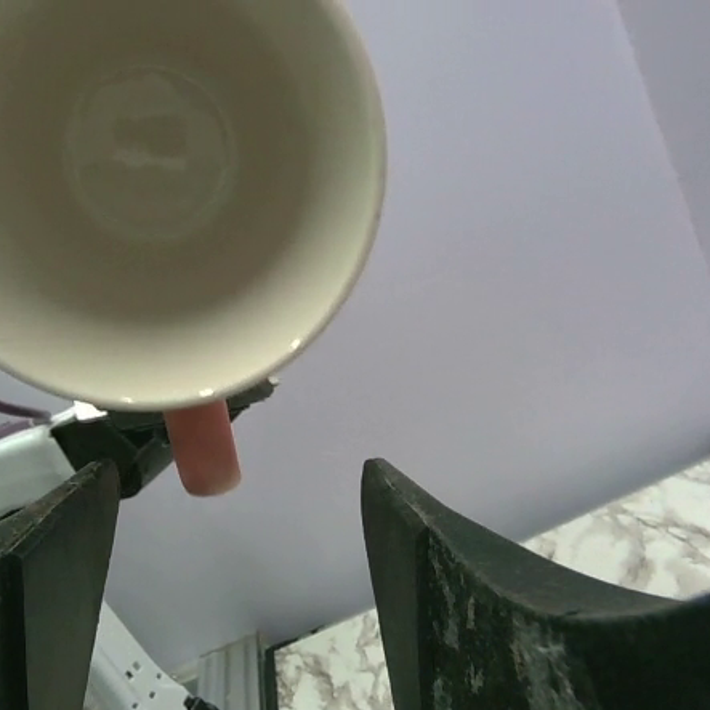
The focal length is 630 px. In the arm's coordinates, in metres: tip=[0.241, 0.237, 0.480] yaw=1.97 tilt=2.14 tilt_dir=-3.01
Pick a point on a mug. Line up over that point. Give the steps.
Mug: pixel (129, 177)
Spot straight below the gripper: (236, 471)
Error right in the image: about 0.004 m
Error up in the image: about 0.012 m
Image right, in the arm's axes = (cos(yaw), sin(yaw)) = (cos(1.97), sin(1.97)) = (-0.389, 0.921)
Image up, in the arm's axes = (-sin(yaw), cos(yaw)) = (-0.921, -0.389)
Move = error right * image right + error up * image up = 0.004 * (-0.389, 0.921) + 0.012 * (-0.921, -0.389) = (-0.013, -0.001) m
Goal = tip + move = (0.241, 0.237) + (-0.013, -0.001) = (0.228, 0.236) m
Distance to move = sqrt((-0.013)^2 + (-0.001)^2) = 0.013 m
Already lined up (within 0.02 m)? 0.013 < 0.02, so yes
